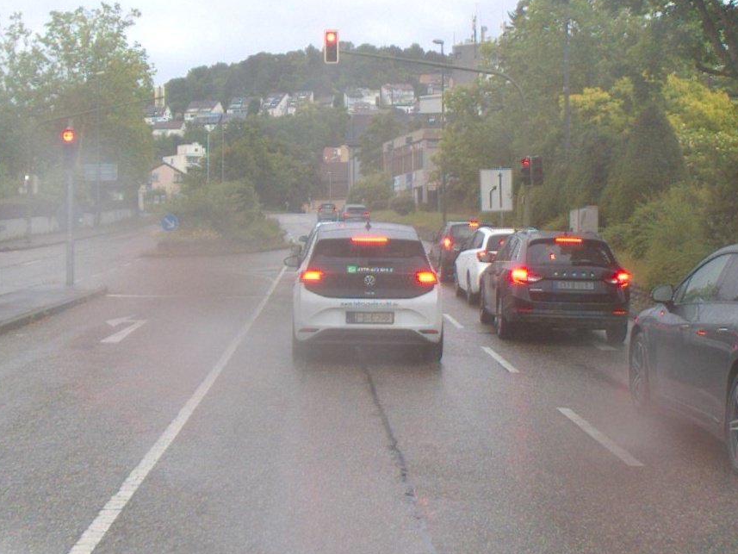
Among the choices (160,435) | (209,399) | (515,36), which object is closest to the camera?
(160,435)

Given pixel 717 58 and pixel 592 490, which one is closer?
pixel 592 490

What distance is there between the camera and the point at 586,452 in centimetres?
979

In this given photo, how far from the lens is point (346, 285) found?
1561 centimetres

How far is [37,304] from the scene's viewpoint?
23.3 metres

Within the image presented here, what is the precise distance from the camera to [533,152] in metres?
49.2

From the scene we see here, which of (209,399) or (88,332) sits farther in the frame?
(88,332)

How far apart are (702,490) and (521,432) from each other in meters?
2.39

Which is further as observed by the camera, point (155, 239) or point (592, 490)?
point (155, 239)

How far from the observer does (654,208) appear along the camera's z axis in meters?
34.7

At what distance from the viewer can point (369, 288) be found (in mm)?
15549

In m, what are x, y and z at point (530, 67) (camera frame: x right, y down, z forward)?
(7.77, -9.59, 66.73)

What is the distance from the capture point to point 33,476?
8695 millimetres

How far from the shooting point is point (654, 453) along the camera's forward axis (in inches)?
390

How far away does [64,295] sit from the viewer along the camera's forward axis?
84.7 feet

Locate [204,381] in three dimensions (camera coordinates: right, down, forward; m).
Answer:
(-1.67, 1.00, 14.07)

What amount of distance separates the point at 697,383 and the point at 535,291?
8.36m

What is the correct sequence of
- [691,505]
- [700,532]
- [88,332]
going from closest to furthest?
[700,532], [691,505], [88,332]

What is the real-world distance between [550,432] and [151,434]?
308 cm

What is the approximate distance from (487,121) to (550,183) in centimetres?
1652

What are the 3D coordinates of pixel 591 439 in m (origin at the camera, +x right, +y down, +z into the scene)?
(1.67, 1.16, 10.46)

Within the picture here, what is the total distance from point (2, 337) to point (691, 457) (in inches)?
447

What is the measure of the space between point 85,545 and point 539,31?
200 ft
